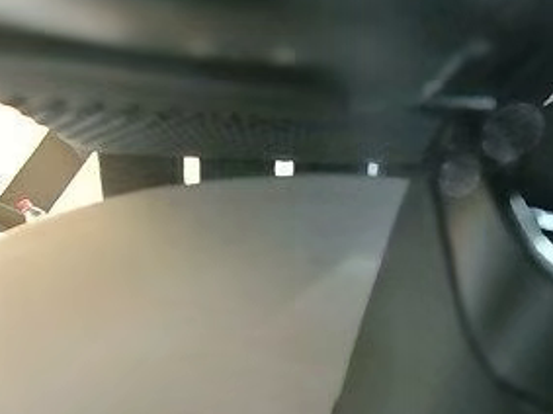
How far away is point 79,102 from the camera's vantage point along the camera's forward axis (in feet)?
0.243

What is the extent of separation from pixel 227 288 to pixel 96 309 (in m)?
0.021

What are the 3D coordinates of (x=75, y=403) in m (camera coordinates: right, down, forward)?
(-0.034, 0.034, 0.100)

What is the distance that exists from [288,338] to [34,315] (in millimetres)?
40

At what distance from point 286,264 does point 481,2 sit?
45 mm

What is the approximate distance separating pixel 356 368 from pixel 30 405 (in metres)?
0.058

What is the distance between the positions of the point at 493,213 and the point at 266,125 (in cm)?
3.4

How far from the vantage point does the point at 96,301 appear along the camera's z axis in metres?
0.092

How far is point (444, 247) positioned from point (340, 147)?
2.3 cm

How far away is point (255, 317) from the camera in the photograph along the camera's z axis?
3.53 inches

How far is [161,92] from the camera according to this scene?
2.93 inches

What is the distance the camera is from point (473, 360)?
58 mm

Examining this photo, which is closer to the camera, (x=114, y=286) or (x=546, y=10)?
(x=546, y=10)

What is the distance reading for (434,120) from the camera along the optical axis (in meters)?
0.068

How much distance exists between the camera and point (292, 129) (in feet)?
0.262

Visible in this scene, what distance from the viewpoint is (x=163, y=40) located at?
6.8 centimetres

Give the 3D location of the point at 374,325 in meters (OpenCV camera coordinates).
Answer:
(0.013, 0.016, 0.076)

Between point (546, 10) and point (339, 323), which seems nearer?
point (546, 10)

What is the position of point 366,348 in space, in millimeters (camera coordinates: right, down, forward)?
(12, 19, 77)

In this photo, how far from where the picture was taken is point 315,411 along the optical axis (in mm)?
95

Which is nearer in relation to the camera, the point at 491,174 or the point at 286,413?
the point at 491,174
